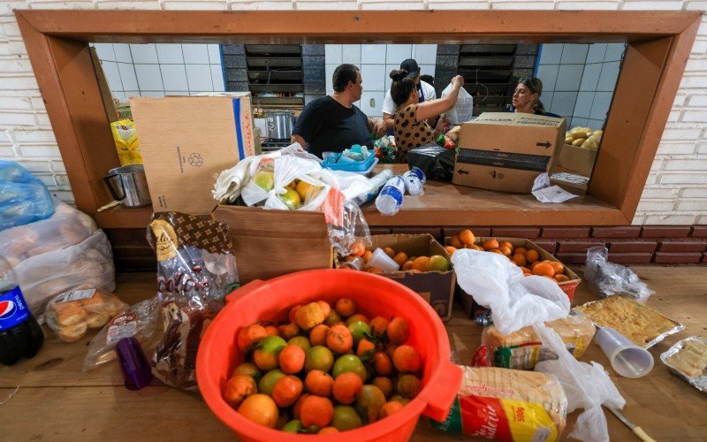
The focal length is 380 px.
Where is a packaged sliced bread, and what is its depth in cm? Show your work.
Position in the image: (531, 345)
Edge pixels: (474, 356), (595, 331)
Size in the image = √((595 − 474)² + (356 − 331)²) = 124 px
Real size ≈ 28.4 cm
Distance = focal length × real size / size in the image = 380 × 28.4 / 124 = 87.0 cm
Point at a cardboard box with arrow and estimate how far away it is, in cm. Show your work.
Position in the image: (507, 150)
Edge pixels: (454, 166), (564, 133)
Size in the image = √((564 − 454)² + (166 − 133)²) = 115 px
Real size ≈ 38.9 cm
Distance = focal length × real size / size in the image = 380 × 38.9 / 115 = 128.5 cm
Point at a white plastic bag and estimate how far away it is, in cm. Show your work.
Position in the image: (508, 290)
Edge pixels: (452, 261), (565, 316)
Size in the image = √((565 − 452)² + (316 − 261)²) = 126 px
Real size ≈ 30.3 cm
Distance = focal length × real size / size in the image = 380 × 30.3 / 126 = 91.4 cm
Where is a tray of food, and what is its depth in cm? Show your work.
Position in the image: (630, 319)
Edge pixels: (575, 307), (676, 332)
Size in the image = √((676 − 575)² + (332 − 307)²) = 104 px
Real size ≈ 27.8 cm
Distance = focal length × real size / size in the image = 380 × 27.8 / 104 = 101.6 cm
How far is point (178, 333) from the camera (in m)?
0.832
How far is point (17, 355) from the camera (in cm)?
90.4
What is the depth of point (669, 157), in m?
1.210
